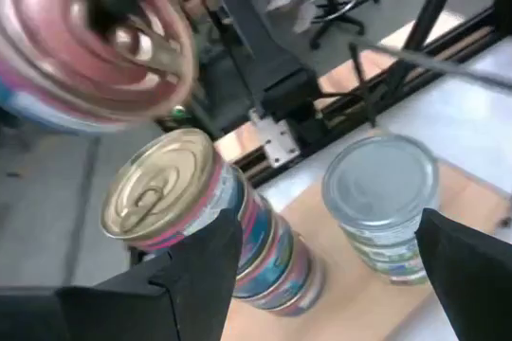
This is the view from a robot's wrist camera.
In the gripper's forward direction, the gap from the tips to the gold pull-tab lid at [157, 190] measures 61 mm.
The gap from the gripper tips to the plain silver lid at [382, 183] is around 120 mm.
The lateral move that lines the hand up with the gold pull-tab lid at [157, 190] is 90 mm to the left.
